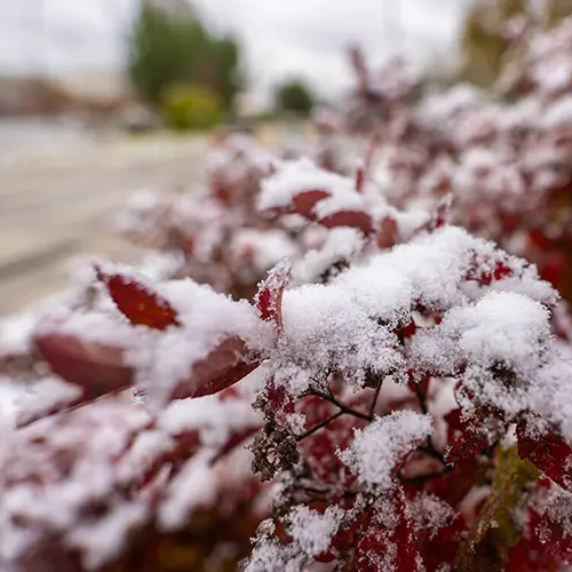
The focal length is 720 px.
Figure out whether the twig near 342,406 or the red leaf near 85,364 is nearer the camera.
Measured from the camera, the closer of the red leaf near 85,364 and the twig near 342,406 is the red leaf.
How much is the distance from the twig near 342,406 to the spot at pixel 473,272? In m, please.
The twig near 342,406 and the spot at pixel 473,272 sit about 0.066 m from each other.
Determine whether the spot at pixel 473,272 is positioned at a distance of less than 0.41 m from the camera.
yes
